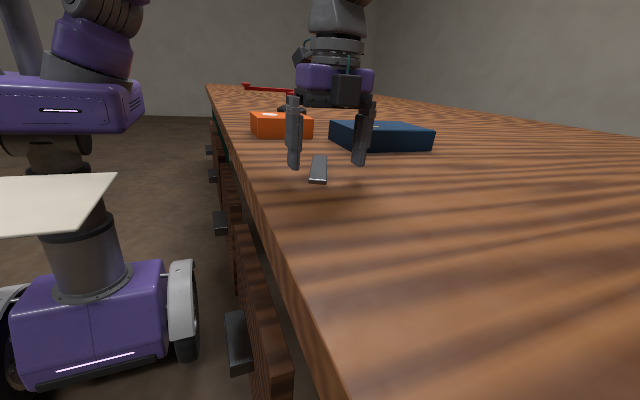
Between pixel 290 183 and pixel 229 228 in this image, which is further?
pixel 229 228

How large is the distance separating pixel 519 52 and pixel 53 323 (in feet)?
16.55

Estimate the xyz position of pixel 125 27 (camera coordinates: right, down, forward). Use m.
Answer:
(-0.422, -0.374, 0.596)

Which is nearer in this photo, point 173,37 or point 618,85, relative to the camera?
point 618,85

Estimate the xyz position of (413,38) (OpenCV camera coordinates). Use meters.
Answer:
(1.846, -3.189, 5.432)

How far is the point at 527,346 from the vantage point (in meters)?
0.18

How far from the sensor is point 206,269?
1.48 m

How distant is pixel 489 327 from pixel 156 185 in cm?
274.1

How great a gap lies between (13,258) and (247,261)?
1.76 m

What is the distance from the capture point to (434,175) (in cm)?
49.9

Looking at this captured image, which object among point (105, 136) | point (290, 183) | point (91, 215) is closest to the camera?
point (290, 183)

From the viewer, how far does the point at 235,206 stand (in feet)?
2.31

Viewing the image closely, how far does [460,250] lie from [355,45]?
0.837ft

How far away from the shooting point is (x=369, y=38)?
21.412ft

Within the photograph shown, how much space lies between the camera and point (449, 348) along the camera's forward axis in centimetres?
17.1

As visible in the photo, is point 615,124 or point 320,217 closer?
point 320,217

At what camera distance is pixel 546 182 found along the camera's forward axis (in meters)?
0.52

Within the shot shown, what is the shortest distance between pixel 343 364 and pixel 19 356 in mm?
1043

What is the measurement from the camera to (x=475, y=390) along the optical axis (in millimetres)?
149

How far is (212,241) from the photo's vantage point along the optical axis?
67.85 inches

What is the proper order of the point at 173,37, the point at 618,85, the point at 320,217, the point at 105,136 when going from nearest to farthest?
the point at 320,217 < the point at 618,85 < the point at 105,136 < the point at 173,37

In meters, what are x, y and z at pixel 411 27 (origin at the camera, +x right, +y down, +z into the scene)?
(1.815, -3.421, 5.456)

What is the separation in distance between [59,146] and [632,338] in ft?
3.18
